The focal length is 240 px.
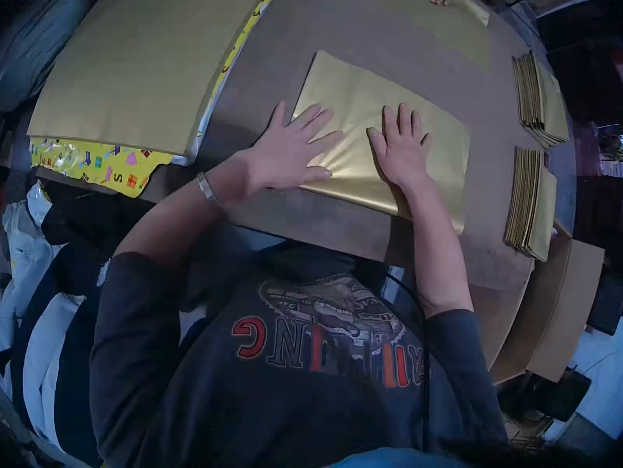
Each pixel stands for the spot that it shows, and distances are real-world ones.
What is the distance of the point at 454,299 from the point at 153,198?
0.473m

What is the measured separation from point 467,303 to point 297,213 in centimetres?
29.1

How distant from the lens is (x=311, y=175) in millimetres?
343

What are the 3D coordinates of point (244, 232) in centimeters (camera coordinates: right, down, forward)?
(-12.2, -0.2, 42.9)

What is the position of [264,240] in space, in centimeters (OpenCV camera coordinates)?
(-8.6, 1.2, 43.3)

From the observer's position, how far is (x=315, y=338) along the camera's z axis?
0.185 meters

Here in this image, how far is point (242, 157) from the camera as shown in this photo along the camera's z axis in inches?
10.94

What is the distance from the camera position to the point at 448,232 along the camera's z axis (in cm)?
30.8

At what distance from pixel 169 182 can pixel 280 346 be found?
0.985 ft

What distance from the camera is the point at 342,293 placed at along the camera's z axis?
0.294 meters

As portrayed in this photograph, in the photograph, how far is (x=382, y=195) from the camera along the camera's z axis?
0.370 meters

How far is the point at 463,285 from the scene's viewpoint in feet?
0.939

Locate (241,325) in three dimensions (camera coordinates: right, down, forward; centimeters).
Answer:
(-5.7, 7.4, 17.9)

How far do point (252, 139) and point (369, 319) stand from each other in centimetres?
28.8

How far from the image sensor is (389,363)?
18.4 centimetres

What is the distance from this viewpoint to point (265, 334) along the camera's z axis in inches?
6.95
